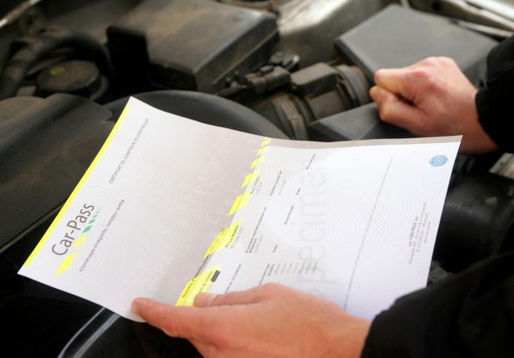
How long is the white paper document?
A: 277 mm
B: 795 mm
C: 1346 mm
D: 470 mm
A
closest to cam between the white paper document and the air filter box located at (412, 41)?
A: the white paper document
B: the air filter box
A
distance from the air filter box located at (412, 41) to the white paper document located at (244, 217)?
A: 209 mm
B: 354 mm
B
